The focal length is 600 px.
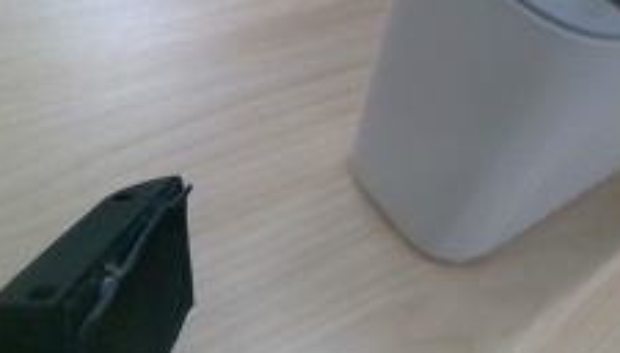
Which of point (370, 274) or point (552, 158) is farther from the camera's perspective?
point (370, 274)

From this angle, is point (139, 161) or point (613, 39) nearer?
point (613, 39)

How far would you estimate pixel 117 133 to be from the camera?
237 mm

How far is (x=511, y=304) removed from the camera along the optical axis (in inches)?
8.46

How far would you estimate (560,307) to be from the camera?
0.22 meters

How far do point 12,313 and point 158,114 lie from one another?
0.614 feet

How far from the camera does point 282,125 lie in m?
0.25

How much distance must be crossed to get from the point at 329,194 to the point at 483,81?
0.09m

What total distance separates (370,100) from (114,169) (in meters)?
0.10

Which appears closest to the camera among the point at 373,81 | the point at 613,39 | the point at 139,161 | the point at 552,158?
the point at 613,39

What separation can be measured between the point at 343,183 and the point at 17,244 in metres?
0.12

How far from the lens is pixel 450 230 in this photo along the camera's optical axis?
0.20 meters

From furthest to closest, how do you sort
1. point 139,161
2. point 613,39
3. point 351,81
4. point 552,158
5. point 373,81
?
point 351,81, point 139,161, point 373,81, point 552,158, point 613,39

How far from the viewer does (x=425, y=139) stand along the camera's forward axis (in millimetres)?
189

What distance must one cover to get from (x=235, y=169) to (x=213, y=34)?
0.270ft

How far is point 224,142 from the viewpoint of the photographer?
0.24m

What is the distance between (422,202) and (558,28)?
3.34 inches

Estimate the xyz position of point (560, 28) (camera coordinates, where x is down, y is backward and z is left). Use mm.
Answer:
(-34, -134, -58)

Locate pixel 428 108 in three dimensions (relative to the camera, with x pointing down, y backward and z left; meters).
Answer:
(-0.021, -0.181, -0.037)

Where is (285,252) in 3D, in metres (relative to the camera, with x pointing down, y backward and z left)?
(0.027, -0.215, 0.008)

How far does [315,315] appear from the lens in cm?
20.1

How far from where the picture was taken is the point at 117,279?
0.08 meters
